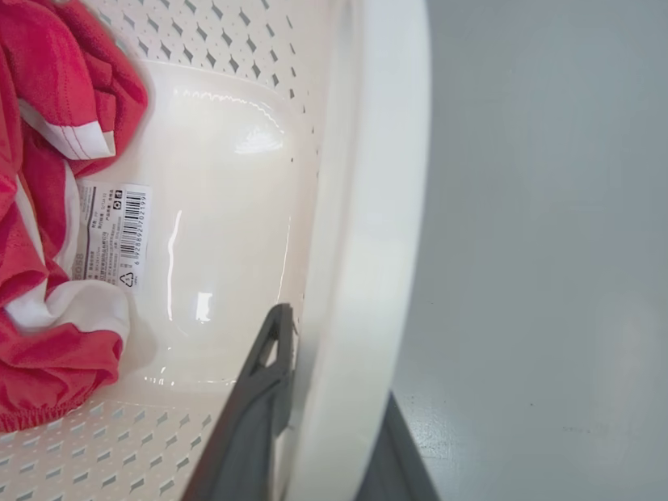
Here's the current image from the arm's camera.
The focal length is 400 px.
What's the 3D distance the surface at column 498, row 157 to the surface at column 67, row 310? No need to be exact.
213 millimetres.
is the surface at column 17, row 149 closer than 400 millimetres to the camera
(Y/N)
Y.
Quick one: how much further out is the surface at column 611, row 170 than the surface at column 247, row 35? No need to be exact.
45 millimetres.
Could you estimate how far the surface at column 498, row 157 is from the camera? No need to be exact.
204 millimetres.
